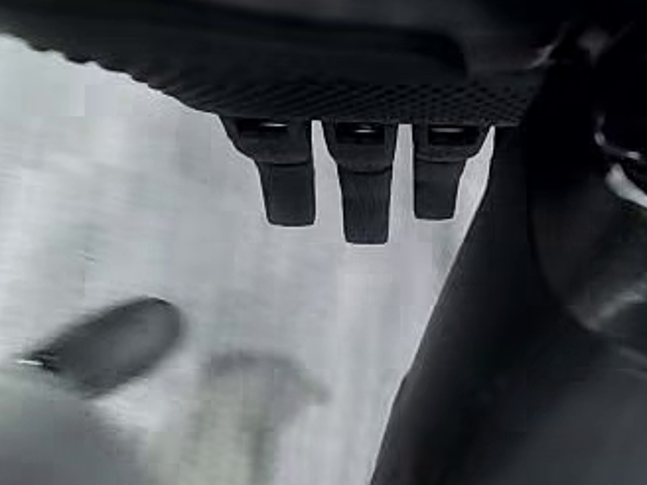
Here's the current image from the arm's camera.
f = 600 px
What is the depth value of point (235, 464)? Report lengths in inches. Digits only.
23.8
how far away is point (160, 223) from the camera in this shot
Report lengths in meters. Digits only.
0.627
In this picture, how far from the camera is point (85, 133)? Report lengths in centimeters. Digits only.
62.6
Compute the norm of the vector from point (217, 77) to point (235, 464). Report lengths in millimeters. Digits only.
580
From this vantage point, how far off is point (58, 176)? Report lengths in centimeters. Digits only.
61.3
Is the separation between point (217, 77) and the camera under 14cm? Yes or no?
Yes.
